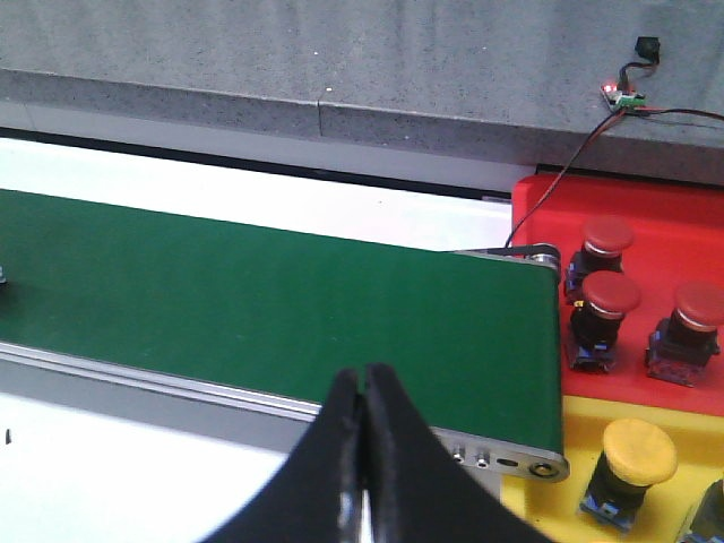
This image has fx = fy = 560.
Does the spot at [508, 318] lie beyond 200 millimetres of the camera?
Yes.
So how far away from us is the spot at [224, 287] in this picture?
40.5 centimetres.
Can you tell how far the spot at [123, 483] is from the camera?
37.4 centimetres.
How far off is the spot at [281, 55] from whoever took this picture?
61.9 centimetres.
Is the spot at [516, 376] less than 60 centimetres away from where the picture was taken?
Yes.
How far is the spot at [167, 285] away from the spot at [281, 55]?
32.7 centimetres.
